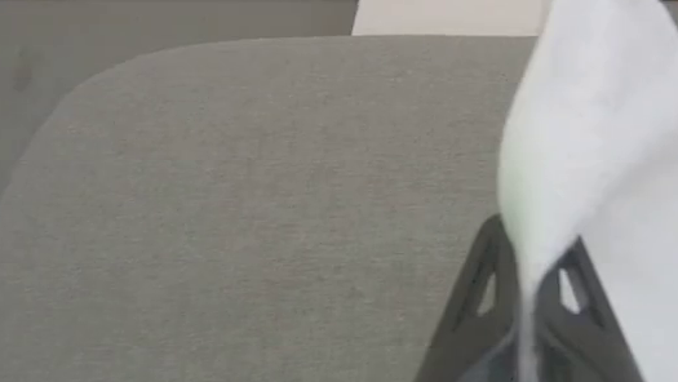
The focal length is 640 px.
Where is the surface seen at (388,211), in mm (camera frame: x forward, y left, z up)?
(301, -23, -9)

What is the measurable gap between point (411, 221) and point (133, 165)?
15.6 centimetres

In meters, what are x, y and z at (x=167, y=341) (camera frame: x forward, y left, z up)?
(0.293, 0.070, -0.063)

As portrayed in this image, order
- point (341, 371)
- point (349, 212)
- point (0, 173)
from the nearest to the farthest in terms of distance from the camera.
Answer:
point (341, 371)
point (349, 212)
point (0, 173)

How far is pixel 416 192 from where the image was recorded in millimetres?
303

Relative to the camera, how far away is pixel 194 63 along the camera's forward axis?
1.339ft

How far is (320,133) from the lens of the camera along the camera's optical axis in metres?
0.343

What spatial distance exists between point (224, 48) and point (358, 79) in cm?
9.5

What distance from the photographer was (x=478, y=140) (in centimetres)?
31.3

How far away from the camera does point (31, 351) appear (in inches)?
12.30

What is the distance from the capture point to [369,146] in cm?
32.8

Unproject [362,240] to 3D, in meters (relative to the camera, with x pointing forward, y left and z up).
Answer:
(0.295, -0.011, -0.022)

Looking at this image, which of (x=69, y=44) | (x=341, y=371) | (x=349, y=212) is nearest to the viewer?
(x=341, y=371)

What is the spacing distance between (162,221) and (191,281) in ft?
0.138

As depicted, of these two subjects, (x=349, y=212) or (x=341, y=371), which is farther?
(x=349, y=212)

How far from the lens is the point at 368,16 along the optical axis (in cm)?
72.0

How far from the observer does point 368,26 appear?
708 mm

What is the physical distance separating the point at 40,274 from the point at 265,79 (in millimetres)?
147

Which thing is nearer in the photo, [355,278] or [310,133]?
[355,278]

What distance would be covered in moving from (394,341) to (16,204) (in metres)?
0.226

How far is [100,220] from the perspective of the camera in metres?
0.347
